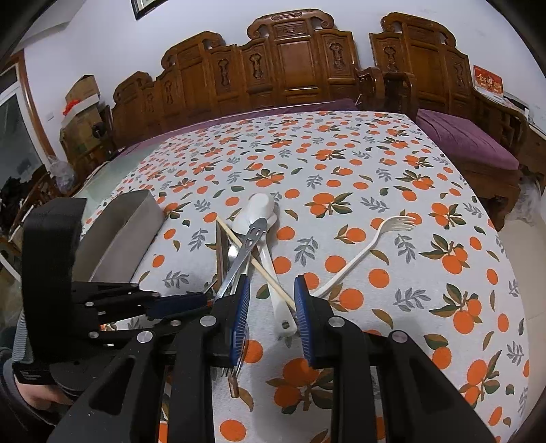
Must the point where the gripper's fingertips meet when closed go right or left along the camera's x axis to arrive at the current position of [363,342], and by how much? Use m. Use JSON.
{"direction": "right", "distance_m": 0.031}

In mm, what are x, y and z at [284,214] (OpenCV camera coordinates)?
(16, -19, 259)

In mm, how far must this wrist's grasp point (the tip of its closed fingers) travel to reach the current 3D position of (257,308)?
63

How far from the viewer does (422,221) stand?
0.670 feet

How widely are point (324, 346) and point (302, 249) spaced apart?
0.152 meters

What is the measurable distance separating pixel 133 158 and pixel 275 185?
0.698 m

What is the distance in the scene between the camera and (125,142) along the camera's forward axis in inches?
59.40

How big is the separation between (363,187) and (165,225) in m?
0.297

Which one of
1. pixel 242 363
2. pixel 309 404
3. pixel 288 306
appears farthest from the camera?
pixel 288 306

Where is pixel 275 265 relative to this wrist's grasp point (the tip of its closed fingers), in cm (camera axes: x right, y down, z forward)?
(0.2, -0.1, 8.0)

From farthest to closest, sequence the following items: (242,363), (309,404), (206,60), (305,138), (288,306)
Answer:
(206,60) > (305,138) > (288,306) > (242,363) > (309,404)

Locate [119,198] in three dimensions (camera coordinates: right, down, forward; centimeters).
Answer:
(-27.8, -5.8, 30.8)

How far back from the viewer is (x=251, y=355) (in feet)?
0.492

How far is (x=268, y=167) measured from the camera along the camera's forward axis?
1.149 feet

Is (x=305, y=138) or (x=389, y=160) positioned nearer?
(x=389, y=160)

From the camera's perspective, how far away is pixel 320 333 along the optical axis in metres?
0.071

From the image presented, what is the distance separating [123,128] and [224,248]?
203.7 centimetres

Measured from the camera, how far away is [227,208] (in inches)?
11.54

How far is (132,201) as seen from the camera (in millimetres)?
314

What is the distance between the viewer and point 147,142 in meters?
1.334

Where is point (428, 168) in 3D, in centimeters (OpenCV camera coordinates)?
(26.6, -10.5, 27.2)

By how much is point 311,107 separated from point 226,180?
868mm

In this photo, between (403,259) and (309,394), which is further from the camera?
(403,259)

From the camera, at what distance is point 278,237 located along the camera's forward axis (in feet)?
0.769

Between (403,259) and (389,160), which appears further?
(389,160)

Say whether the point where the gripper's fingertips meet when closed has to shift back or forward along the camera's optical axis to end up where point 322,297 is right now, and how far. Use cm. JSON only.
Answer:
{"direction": "forward", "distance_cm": 4.6}

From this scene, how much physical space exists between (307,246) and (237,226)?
0.264 ft
